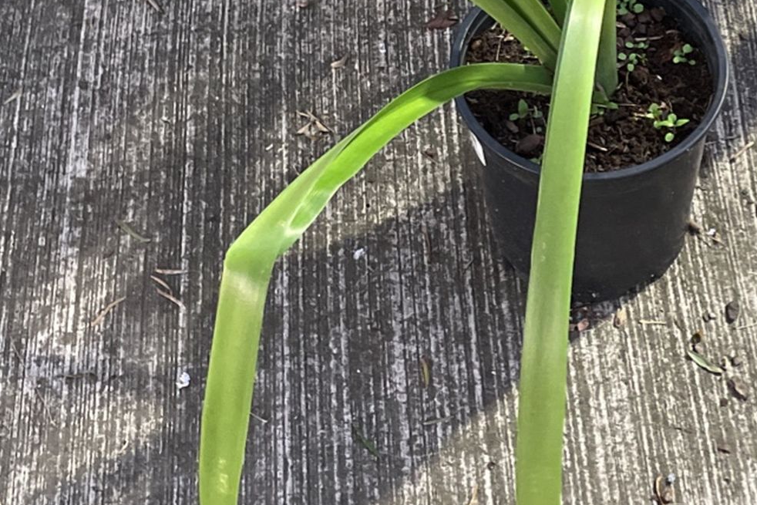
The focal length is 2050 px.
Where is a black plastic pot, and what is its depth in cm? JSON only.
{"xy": [610, 200], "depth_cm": 124.4}
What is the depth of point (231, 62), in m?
1.473
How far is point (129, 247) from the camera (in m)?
1.378
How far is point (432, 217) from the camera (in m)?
1.389
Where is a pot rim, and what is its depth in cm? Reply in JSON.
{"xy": [671, 151], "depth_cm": 123.5}
